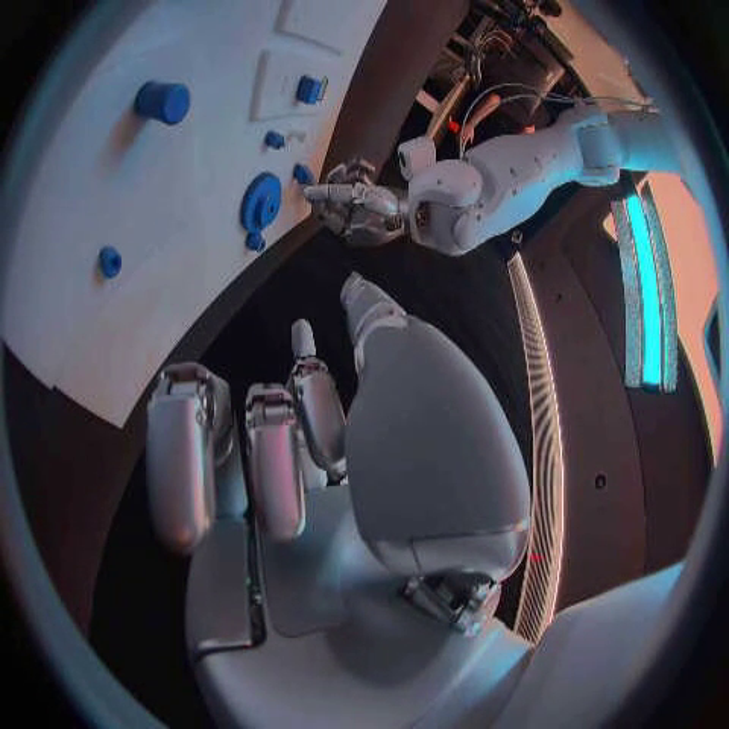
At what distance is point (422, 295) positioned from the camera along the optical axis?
3.437 ft

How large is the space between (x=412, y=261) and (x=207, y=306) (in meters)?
1.12

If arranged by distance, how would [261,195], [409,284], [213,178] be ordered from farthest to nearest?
[409,284]
[261,195]
[213,178]

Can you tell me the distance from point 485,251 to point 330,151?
6.685 ft

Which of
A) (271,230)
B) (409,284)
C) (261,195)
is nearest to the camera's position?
(261,195)

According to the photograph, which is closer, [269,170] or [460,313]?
[269,170]

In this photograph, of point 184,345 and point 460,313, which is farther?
point 460,313

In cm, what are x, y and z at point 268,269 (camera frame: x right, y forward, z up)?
(-16.5, 33.0, 13.6)

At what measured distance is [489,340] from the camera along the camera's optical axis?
1.18 meters

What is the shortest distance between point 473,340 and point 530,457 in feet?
2.52

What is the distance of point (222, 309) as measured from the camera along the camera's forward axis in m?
0.26

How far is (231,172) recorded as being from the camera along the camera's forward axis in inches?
5.15

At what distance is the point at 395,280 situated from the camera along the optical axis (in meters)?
1.00

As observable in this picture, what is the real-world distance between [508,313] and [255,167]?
6.172 feet

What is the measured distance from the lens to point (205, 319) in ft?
0.76

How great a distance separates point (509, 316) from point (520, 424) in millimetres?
774

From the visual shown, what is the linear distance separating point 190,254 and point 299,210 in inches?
8.30

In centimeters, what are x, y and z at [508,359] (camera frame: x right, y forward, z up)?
(104.5, 121.6, 2.7)

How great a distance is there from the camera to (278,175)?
7.66 inches

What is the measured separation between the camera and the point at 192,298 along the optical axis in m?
0.17

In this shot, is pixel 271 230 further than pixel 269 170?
Yes

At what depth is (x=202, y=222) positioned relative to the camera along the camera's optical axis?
0.439 feet

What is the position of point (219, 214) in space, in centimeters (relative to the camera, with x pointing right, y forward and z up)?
(-13.5, 14.9, 11.5)
